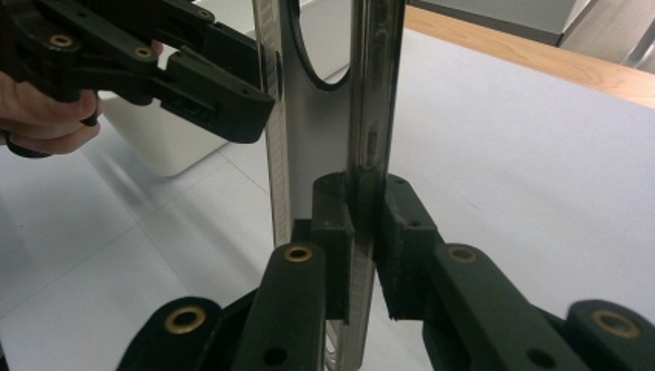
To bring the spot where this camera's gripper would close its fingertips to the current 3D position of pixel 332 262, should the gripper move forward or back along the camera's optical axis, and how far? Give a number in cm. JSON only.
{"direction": "back", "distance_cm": 3.7}

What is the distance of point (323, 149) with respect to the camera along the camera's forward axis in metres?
0.11

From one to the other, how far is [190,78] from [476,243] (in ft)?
0.69

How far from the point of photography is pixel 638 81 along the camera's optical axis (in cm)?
36.6

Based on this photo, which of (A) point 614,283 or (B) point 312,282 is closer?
(B) point 312,282

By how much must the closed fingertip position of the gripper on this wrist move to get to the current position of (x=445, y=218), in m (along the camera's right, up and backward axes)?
(0.081, -0.019, -0.141)

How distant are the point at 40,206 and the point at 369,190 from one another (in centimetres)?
34.0

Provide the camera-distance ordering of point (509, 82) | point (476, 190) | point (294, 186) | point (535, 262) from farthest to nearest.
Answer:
point (509, 82)
point (476, 190)
point (535, 262)
point (294, 186)

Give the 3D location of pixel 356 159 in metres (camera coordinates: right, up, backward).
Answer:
(0.007, 0.006, -0.082)

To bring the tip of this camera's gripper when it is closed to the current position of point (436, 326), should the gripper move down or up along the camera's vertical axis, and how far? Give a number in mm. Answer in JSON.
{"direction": "down", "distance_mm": 23}

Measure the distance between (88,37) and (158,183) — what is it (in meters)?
0.21

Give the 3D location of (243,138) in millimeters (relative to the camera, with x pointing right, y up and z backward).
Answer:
(-35, 19, -140)

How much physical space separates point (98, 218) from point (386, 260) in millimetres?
291

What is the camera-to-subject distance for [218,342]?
0.05 meters

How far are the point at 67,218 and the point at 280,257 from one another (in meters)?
0.30

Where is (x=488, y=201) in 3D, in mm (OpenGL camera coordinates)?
(125, -13, -259)

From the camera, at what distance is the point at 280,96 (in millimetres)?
133

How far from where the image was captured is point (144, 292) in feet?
0.78

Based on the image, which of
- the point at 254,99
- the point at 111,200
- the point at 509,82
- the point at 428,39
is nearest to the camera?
the point at 254,99

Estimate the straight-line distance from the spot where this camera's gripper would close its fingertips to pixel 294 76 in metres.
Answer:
0.05

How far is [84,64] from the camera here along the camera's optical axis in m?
0.11

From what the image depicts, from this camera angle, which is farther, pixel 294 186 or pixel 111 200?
pixel 111 200

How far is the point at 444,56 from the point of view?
391 millimetres

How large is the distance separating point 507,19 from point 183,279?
179.4cm

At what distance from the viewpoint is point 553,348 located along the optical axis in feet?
0.15

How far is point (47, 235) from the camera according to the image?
0.905 feet

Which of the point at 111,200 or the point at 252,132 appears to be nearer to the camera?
the point at 252,132
